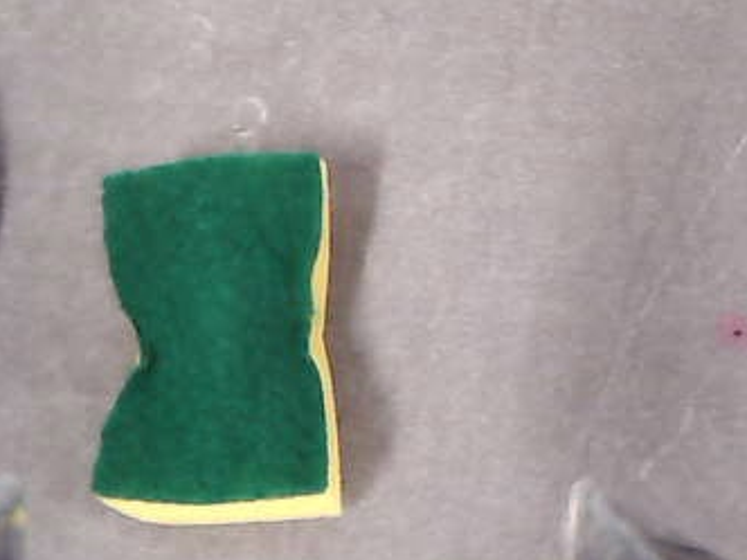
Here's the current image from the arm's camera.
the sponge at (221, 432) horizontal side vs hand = left
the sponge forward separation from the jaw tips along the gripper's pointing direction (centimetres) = 12.0
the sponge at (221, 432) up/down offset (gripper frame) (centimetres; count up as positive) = -5.1
